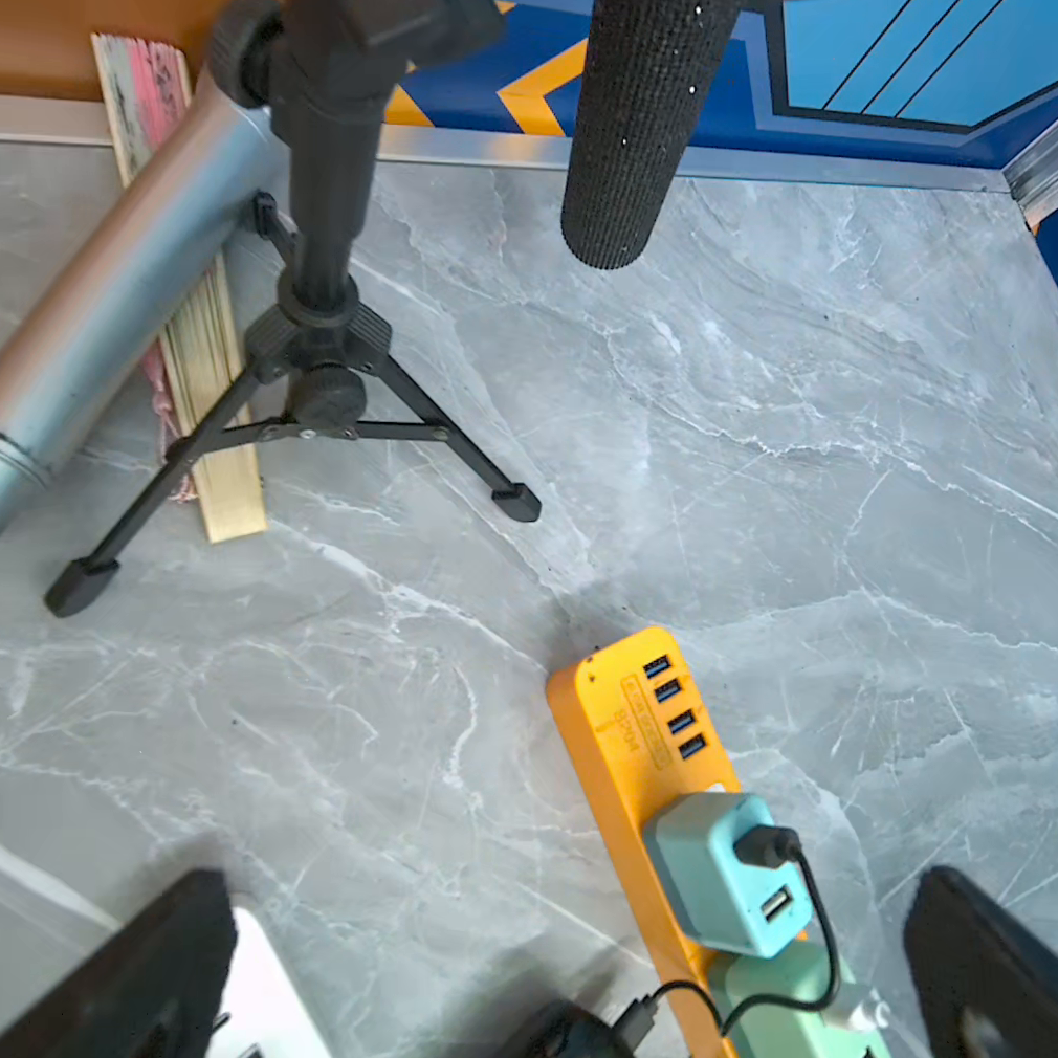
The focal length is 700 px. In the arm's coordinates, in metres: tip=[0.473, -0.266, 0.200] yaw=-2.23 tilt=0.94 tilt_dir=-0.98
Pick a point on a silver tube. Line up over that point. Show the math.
Silver tube: pixel (28, 411)
Where the gripper would land: (373, 862)
Error right in the picture ≈ -0.122 m
Error up in the picture ≈ 0.120 m
Picture right, in the arm's axes = (cos(yaw), sin(yaw)) = (cos(-2.23), sin(-2.23)) = (-0.612, -0.790)
Picture up, in the arm's axes = (-sin(yaw), cos(yaw)) = (0.790, -0.612)
Move = error right · picture right + error up · picture up = -0.122 · (-0.612, -0.790) + 0.120 · (0.790, -0.612) = (0.169, 0.023) m
Goal = tip + move = (0.473, -0.266) + (0.169, 0.023) = (0.642, -0.243) m
Length of the move = √(0.169² + 0.023²) = 0.171 m
Lined up before the move (within 0.02 m)? 0.171 ≥ 0.02, so no
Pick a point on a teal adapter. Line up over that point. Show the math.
Teal adapter: pixel (741, 908)
Where the gripper would land: (373, 862)
Error right in the picture ≈ 0.099 m
Error up in the picture ≈ -0.012 m
Picture right, in the arm's axes = (cos(yaw), sin(yaw)) = (cos(-2.23), sin(-2.23)) = (-0.612, -0.790)
Picture up, in the arm's axes = (-sin(yaw), cos(yaw)) = (0.790, -0.612)
Move = error right · picture right + error up · picture up = 0.099 · (-0.612, -0.790) + (-0.012) · (0.790, -0.612) = (-0.070, -0.071) m
Goal = tip + move = (0.473, -0.266) + (-0.070, -0.071) = (0.403, -0.337) m
Length of the move = √((-0.070)² + (-0.071)²) = 0.100 m
Lined up before the move (within 0.02 m)? 0.100 ≥ 0.02, so no
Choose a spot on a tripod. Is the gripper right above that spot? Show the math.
Tripod: pixel (315, 58)
Where the gripper would land: (373, 862)
Error right in the picture ≈ -0.052 m
Error up in the picture ≈ 0.133 m
Picture right, in the arm's axes = (cos(yaw), sin(yaw)) = (cos(-2.23), sin(-2.23)) = (-0.612, -0.790)
Picture up, in the arm's axes = (-sin(yaw), cos(yaw)) = (0.790, -0.612)
Move = error right · picture right + error up · picture up = -0.052 · (-0.612, -0.790) + 0.133 · (0.790, -0.612) = (0.137, -0.040) m
Goal = tip + move = (0.473, -0.266) + (0.137, -0.040) = (0.610, -0.306) m
Length of the move = √(0.137² + (-0.040)²) = 0.143 m
Lined up (within 0.02 m)? 0.143 ≥ 0.02, so no
